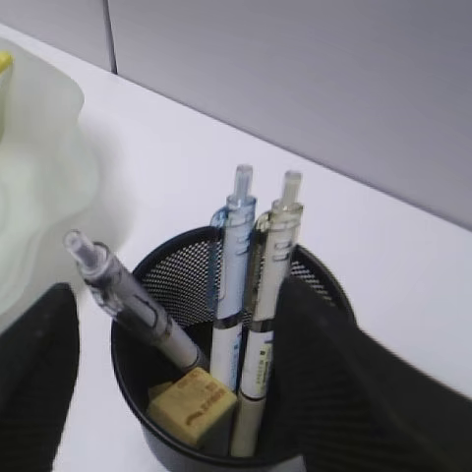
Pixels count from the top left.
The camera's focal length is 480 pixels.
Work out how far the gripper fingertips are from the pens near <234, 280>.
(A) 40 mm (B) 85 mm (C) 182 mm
(A) 40 mm
